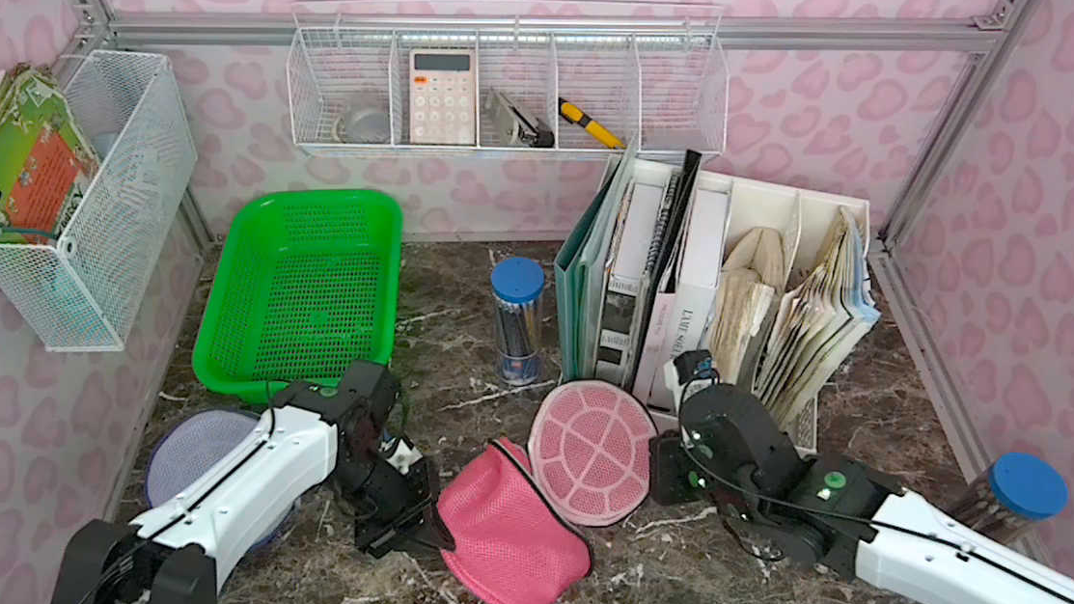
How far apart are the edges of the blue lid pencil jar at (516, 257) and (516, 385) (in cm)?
20.3
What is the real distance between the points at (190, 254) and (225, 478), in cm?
84.1
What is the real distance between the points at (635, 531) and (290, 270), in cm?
67.9
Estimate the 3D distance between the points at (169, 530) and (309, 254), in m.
0.783
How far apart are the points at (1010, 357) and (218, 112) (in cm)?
119.4
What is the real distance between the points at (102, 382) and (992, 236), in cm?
126.7
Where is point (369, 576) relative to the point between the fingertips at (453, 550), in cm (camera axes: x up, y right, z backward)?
-5.7, -10.7, -7.3
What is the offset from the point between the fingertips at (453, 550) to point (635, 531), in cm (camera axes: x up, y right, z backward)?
-1.4, 22.0, -10.9
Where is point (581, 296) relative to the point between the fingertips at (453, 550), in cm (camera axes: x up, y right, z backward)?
28.0, 14.2, -0.4
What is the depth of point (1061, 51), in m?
0.903
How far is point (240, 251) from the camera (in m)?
1.117
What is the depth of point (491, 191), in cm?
120.7
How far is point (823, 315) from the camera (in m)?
0.802
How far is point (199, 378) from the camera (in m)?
0.948
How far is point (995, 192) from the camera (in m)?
1.026
